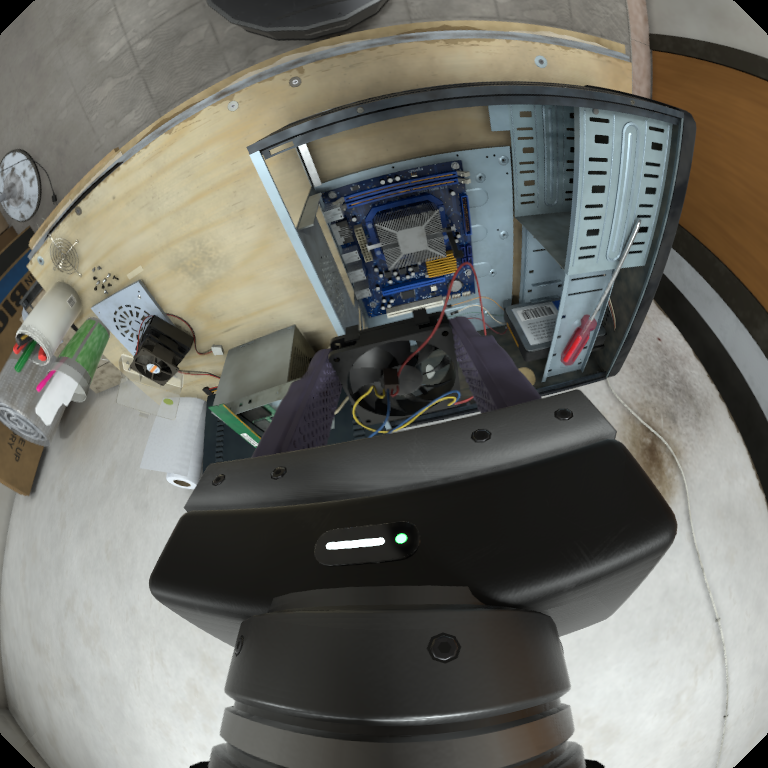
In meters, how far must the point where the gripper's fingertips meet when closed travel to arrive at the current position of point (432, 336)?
0.029

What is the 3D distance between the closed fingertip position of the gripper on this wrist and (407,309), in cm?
29.9

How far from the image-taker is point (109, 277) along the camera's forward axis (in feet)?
1.188

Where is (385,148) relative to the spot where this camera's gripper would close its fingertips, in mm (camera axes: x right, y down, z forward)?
(-4, -261, 115)

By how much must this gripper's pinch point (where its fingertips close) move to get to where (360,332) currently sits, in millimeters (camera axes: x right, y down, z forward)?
(-19, -10, -9)

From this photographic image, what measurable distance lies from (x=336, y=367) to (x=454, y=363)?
0.069m

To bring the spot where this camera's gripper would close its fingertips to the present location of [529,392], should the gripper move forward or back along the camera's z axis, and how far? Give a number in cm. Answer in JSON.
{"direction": "back", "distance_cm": 9.2}

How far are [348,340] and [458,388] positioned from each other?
0.077 meters

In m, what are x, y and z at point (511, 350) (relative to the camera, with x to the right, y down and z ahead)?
(0.218, -0.057, 0.504)

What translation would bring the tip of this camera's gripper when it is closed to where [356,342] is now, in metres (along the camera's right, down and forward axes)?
(-0.022, -0.004, -0.005)

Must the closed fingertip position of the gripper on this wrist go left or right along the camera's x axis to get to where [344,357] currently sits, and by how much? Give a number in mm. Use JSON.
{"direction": "left", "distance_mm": 28}

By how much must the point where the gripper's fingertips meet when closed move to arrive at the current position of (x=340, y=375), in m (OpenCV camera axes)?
(-0.031, 0.015, -0.003)

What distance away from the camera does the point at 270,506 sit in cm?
6.6

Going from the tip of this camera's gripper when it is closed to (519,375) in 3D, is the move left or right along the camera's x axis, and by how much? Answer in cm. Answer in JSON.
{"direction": "right", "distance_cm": 4.2}

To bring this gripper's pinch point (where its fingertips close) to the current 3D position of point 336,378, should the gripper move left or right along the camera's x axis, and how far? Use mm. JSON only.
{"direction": "left", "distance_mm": 33}

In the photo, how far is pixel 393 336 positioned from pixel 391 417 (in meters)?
0.069

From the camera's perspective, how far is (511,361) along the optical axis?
11.3 cm

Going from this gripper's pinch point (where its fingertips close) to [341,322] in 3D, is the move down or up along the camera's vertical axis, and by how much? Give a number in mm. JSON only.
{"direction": "up", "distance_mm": 46}

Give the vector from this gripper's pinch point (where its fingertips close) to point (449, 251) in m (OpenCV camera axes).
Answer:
(0.084, -0.163, 0.214)

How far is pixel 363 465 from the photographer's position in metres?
0.070
